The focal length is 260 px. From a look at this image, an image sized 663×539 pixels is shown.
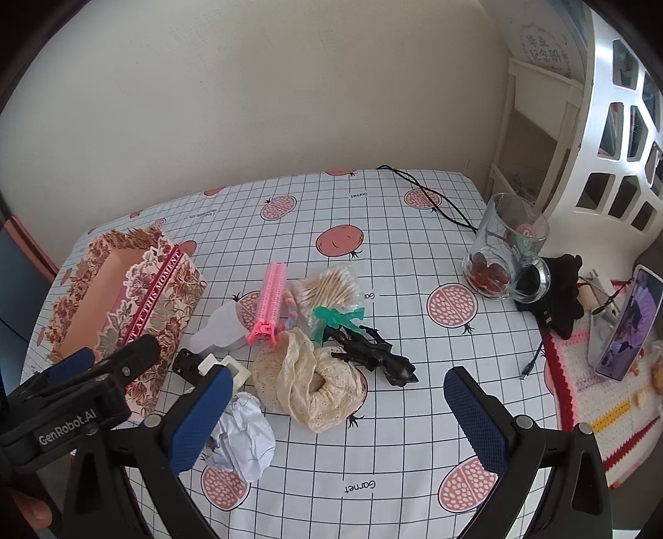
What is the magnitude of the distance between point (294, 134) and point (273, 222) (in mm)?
227

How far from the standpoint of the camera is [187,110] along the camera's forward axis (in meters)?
0.39

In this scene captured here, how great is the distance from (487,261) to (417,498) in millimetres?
278

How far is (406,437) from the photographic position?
0.711 ft

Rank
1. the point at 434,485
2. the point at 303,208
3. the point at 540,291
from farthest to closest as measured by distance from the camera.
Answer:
1. the point at 303,208
2. the point at 540,291
3. the point at 434,485

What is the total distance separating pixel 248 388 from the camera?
0.26 m

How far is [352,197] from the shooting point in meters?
0.43

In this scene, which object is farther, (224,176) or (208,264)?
(224,176)

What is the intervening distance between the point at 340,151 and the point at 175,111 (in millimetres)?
409

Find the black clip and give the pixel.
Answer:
(373, 355)

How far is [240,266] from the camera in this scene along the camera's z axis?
1.200 feet

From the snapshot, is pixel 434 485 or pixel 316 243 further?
pixel 316 243

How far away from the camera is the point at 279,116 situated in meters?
0.43

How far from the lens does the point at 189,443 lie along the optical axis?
2.50 inches

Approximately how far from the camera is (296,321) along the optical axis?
27.9 cm

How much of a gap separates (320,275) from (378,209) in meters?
0.18

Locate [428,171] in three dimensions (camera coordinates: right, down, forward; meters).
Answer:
(0.191, -0.246, 0.462)

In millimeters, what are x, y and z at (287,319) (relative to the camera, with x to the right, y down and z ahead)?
(-55, 34, 278)

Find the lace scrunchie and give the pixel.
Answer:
[309, 379]
